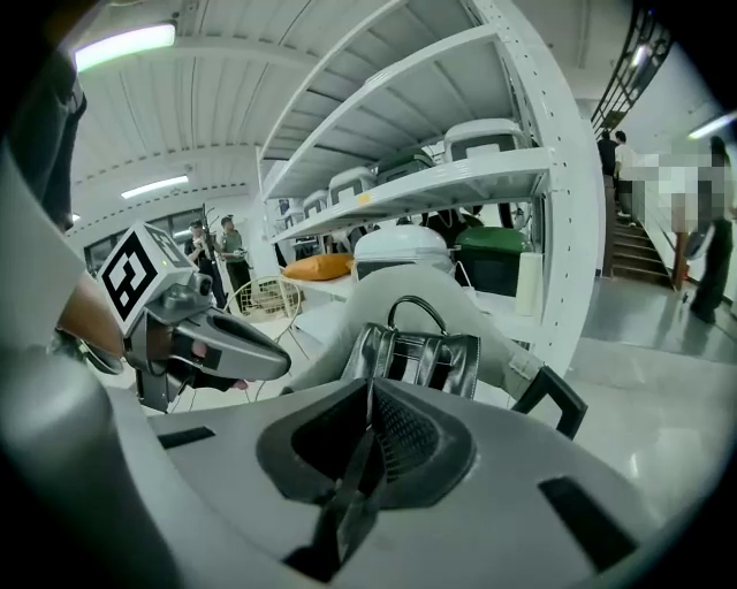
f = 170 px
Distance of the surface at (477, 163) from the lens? 32.7 cm
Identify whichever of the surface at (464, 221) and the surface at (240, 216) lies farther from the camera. the surface at (240, 216)
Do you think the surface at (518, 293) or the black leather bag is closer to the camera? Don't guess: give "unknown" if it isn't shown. the black leather bag
